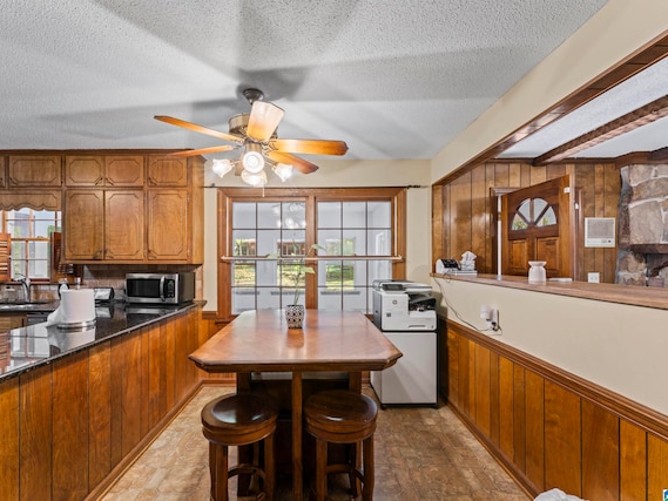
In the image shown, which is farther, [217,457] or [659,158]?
[659,158]

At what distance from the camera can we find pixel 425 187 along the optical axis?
12.4 feet

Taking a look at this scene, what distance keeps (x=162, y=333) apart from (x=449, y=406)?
263 centimetres

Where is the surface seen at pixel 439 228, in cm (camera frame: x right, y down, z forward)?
(111, -24, 367)

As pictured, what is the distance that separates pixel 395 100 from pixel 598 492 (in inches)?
92.6

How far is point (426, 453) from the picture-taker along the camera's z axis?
244cm

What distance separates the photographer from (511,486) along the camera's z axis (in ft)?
6.95

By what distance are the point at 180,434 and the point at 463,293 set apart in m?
2.56

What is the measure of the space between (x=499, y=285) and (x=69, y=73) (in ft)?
9.67

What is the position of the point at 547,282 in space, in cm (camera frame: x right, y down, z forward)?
(136, 20, 225)

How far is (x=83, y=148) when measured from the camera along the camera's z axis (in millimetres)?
3212

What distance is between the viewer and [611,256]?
12.1 feet

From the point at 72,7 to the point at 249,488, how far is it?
2584 millimetres

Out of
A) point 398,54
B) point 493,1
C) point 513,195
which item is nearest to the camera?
point 493,1

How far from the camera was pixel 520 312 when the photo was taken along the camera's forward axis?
215 cm

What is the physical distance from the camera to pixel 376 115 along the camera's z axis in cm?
260

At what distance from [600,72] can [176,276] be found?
10.9 ft

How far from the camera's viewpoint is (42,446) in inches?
59.1

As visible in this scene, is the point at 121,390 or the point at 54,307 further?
the point at 54,307

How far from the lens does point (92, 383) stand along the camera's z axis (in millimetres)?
1836

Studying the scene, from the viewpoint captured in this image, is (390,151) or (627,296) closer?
(627,296)

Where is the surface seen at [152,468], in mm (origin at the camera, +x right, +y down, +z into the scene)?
(-1199, 1436, 2183)

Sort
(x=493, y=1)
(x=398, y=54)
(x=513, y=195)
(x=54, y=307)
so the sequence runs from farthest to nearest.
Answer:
(x=513, y=195) > (x=54, y=307) > (x=398, y=54) > (x=493, y=1)
